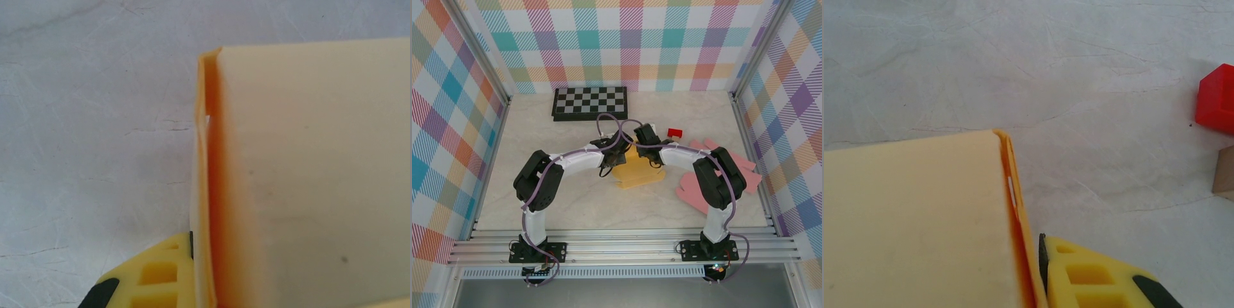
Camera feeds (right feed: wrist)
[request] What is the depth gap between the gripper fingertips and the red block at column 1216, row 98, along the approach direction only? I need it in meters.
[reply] 0.077
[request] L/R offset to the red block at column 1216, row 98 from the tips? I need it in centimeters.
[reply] right: 10.9
